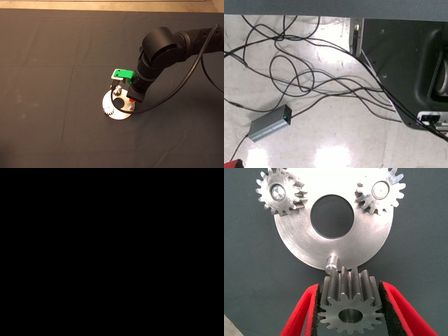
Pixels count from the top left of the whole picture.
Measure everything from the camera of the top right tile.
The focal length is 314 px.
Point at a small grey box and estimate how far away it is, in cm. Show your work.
Location: (269, 122)
Endpoints: (247, 134), (292, 111)
Size in the image = √((292 - 247)² + (134 - 111)²) = 51 px
True size ≈ 22.2 cm
Distance from the camera = focal length · true size / size in the image = 314 · 22.2 / 51 = 136.7 cm
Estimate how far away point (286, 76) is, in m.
1.312
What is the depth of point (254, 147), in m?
1.595
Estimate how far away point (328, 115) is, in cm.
144.5
